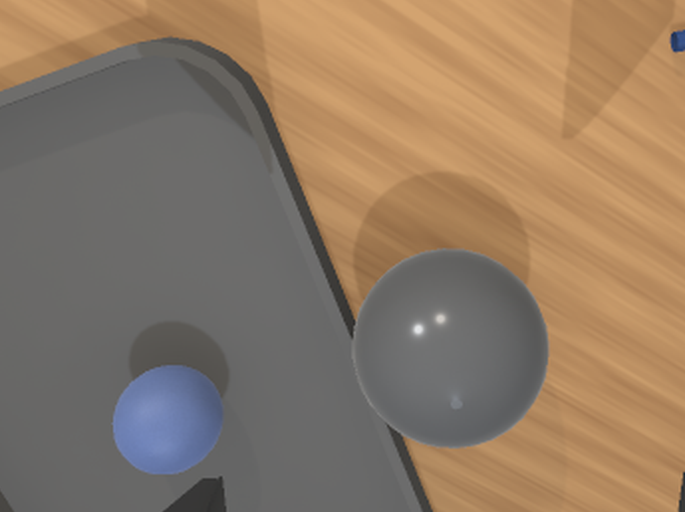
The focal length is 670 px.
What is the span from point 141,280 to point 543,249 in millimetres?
154

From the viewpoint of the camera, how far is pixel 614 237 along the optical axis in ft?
0.798

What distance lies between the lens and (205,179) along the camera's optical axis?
0.246 metres

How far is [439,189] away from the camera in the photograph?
0.795 ft

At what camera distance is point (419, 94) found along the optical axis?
0.752 feet

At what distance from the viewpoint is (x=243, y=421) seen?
11.27 inches

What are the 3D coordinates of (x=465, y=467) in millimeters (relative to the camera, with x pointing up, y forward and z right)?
(-91, 290, 53)

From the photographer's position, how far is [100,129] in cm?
24.2

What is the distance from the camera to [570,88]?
223mm

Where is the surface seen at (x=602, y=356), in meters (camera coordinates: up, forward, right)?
(-0.040, 0.263, 0.105)

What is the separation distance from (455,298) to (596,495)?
14.9cm

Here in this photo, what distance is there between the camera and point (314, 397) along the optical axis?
0.915 feet
